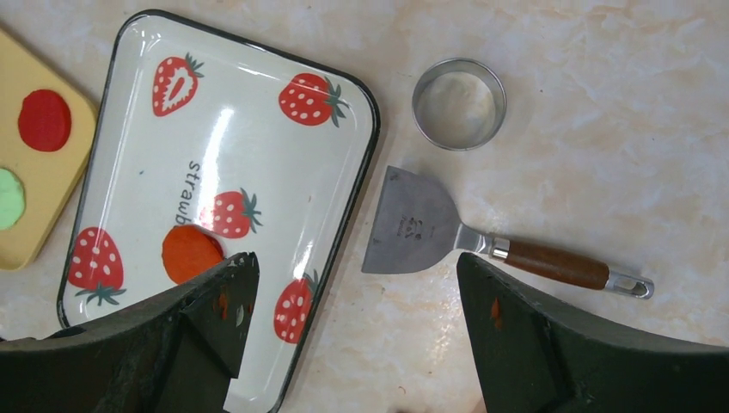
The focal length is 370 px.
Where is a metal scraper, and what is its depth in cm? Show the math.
Pixel: (419, 228)
Edges: (375, 218), (653, 288)
Span in pixels = √((653 − 375)² + (288 − 218)²) = 287 px
Actual span ≈ 22.3 cm
Depth = focal length × actual span ÷ span in pixels = 370 × 22.3 ÷ 287 = 28.7 cm
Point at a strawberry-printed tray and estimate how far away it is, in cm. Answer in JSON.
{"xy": [239, 128], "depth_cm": 35.0}
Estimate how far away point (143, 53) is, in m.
0.36
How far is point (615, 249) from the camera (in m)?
0.30
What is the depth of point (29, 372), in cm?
4.8
